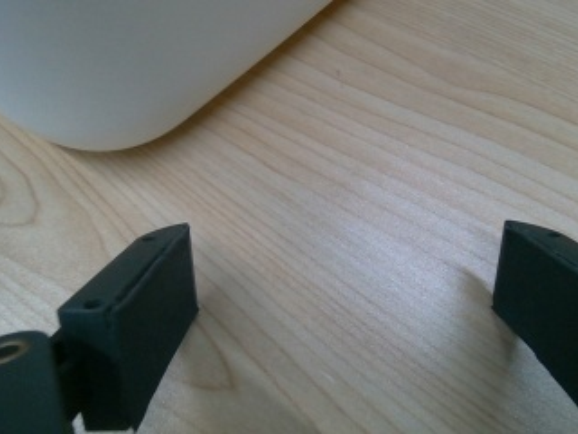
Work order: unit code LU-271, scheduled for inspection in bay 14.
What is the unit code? The unit code is LU-271.
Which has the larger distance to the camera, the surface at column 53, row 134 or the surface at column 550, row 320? The surface at column 53, row 134.
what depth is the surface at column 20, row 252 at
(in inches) 4.5 inches.
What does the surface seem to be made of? Wood or wood-look laminate
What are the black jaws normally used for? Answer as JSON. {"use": "gripping and holding objects"}
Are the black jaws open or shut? Open
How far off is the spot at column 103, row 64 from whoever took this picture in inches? 4.1 inches.
